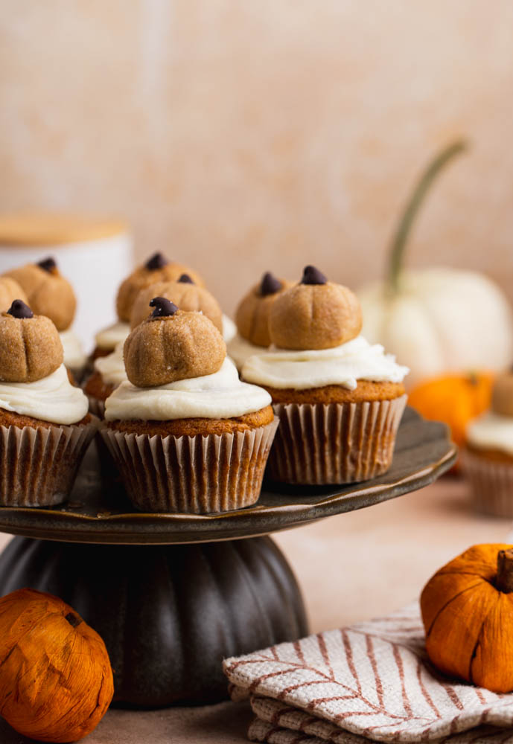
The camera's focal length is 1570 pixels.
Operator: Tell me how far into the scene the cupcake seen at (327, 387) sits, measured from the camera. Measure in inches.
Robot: 24.4
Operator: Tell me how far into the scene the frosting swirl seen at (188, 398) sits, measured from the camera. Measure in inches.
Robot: 22.7
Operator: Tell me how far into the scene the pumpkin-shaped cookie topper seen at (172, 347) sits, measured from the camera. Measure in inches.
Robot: 22.6
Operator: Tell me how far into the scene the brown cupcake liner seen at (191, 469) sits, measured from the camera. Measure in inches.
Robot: 23.2
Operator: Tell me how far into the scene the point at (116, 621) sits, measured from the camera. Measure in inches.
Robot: 24.3
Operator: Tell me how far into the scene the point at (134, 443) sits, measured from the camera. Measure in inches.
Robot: 23.1
